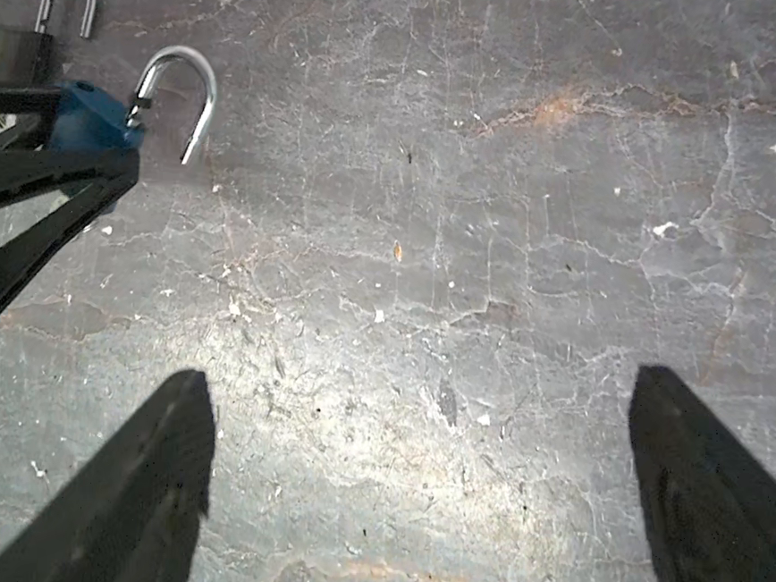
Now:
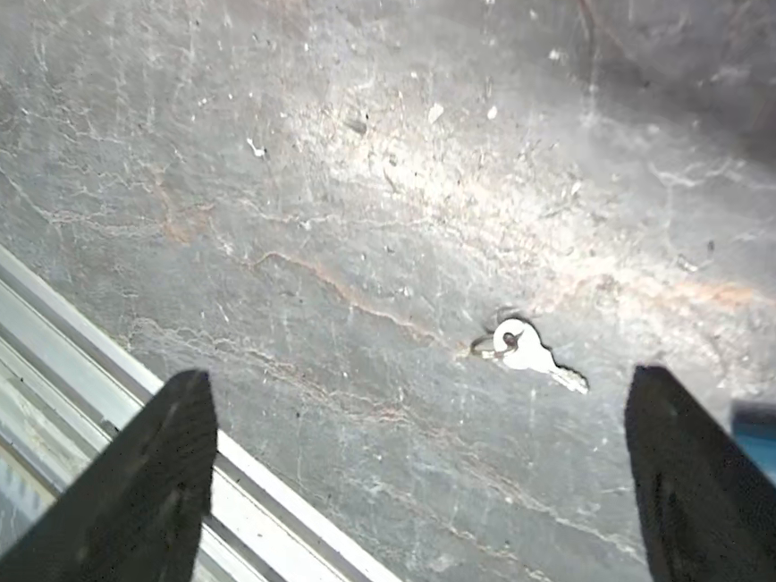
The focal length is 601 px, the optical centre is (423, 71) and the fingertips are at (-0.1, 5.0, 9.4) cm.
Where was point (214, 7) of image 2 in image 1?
[12, 346]
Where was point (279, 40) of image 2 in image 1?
[64, 375]
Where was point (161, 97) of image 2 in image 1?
out of view
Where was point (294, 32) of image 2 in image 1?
[76, 369]
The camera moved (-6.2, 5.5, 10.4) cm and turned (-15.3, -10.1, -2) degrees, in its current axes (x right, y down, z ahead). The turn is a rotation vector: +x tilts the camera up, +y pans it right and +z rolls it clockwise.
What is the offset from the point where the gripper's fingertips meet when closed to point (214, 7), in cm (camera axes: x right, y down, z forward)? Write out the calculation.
In image 1: (12, 346)
Lens distortion: small, but non-square pixels can throw off triangulation
Depth ≈ 22.5 cm
Right of the camera ≈ -7.8 cm
Down from the camera ≈ -2.2 cm
Offset = (right, down, depth) − fingertips = (-7.8, -2.2, 22.5) − (-0.1, 5.0, 9.4) = (-7.7, -7.2, 13.1) cm
Between the fingers? no
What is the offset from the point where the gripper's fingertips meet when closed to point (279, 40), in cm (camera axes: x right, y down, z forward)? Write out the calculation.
In image 1: (64, 375)
Lens distortion: small, but non-square pixels can throw off triangulation
Depth ≈ 21.5 cm
Right of the camera = (x − centre x) × depth / focal length = (279 − 423) × 21.5 / 601 = -5.2 cm
Down from the camera = (y − centre y) × depth / focal length = (40 − 71) × 21.5 / 601 = -1.1 cm
Offset = (right, down, depth) − fingertips = (-5.2, -1.1, 21.5) − (-0.1, 5.0, 9.4) = (-5.1, -6.1, 12.1) cm
Between the fingers? no
